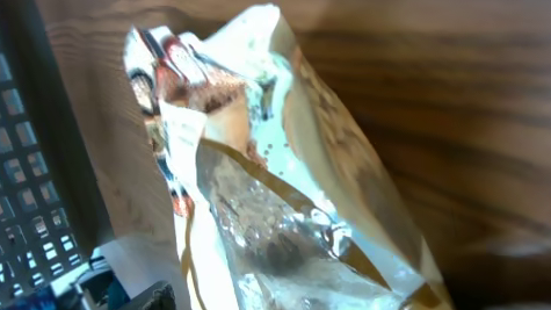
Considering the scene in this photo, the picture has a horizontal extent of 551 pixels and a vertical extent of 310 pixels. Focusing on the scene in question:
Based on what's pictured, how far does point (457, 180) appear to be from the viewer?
80 millimetres

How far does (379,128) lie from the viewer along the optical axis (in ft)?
0.305

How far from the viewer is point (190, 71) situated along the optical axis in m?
0.100

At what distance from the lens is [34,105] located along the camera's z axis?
44.2 cm

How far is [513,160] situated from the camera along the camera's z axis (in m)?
0.069

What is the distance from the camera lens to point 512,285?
0.250 ft

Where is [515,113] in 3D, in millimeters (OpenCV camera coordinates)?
(44, -8, 66)

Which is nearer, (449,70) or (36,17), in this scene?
(449,70)

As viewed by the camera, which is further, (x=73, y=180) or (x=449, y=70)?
(x=73, y=180)

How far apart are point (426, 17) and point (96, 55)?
268mm

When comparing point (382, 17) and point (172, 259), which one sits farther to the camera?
point (172, 259)

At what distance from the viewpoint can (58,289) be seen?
298.7 cm

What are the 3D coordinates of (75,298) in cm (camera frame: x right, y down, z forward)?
(-143.1, 103.8, 274.6)

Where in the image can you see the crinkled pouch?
(276, 214)

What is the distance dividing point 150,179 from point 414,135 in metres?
0.228

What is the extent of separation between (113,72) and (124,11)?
0.220 ft

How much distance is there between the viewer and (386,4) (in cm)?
8.1

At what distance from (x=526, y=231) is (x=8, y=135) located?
49.5 centimetres
